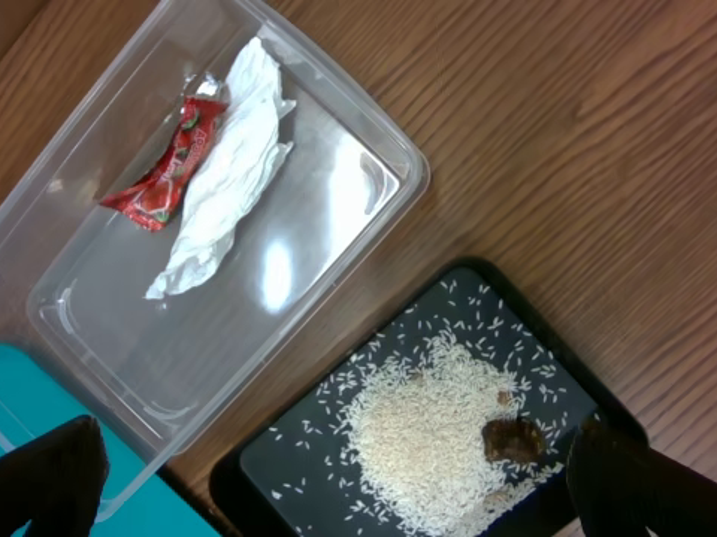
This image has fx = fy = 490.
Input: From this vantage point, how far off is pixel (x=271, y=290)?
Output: 38.6 cm
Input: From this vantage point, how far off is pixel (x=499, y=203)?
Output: 36.9 cm
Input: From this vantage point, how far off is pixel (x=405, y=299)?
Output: 37.9 cm
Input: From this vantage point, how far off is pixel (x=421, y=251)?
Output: 37.6 cm
